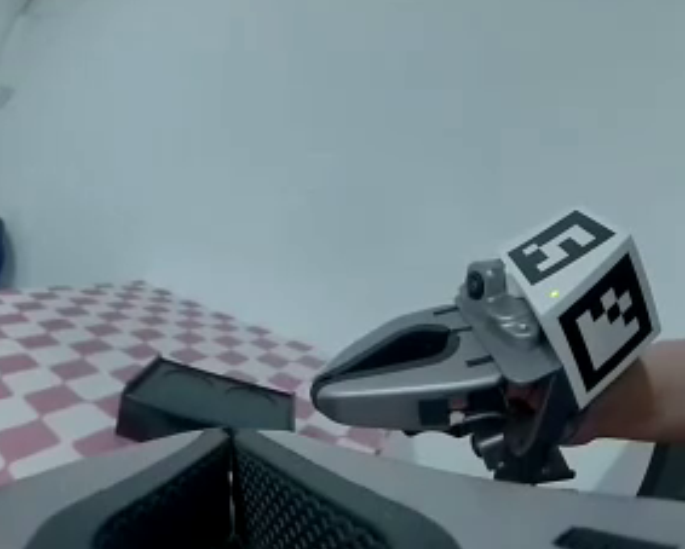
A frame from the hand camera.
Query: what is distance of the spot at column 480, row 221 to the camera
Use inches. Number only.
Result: 40.2
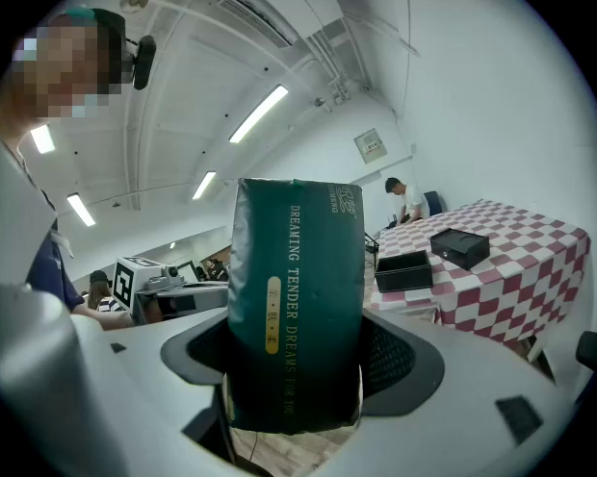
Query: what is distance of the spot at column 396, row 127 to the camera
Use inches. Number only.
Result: 76.7
